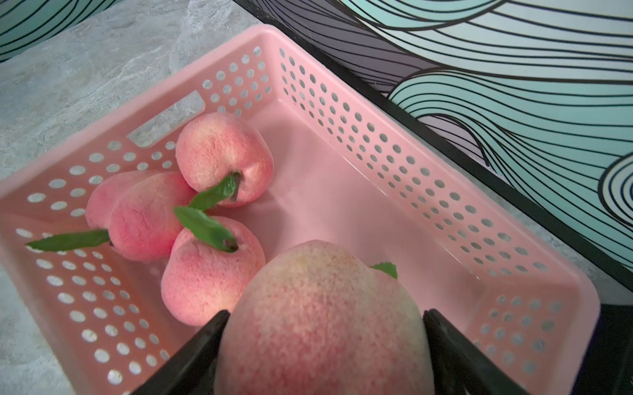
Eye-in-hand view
From the viewpoint of this photo, the spot at (403, 162) is 0.196 metres away.
Checking the spot at (126, 22) against the spot at (517, 301), the farther from the camera turns out to be the spot at (126, 22).
Along the camera's viewing axis, the spot at (339, 16) is 0.281 metres out.
